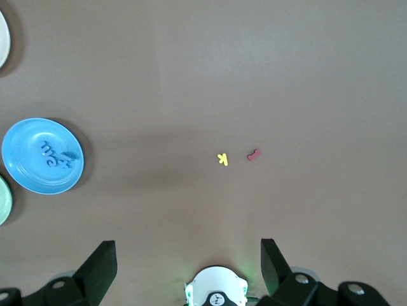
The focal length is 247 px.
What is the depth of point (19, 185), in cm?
65.4
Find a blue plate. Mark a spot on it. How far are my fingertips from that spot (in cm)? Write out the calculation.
Where the fingertips would meet: pixel (188, 243), depth ≈ 16.4 cm
Blue plate: pixel (25, 137), depth ≈ 61.2 cm
Forward = object depth − fingertip depth = 61.2 − 16.4 = 44.8 cm
Right of the fingertips ≈ -43.9 cm
Down from the fingertips ≈ -10.2 cm
Straight-line distance = √(forward² + right² + down²) = √(44.8² + (-43.9)² + (-10.2)²) = 63.5 cm
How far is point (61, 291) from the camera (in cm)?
9.9
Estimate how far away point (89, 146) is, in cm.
63.2
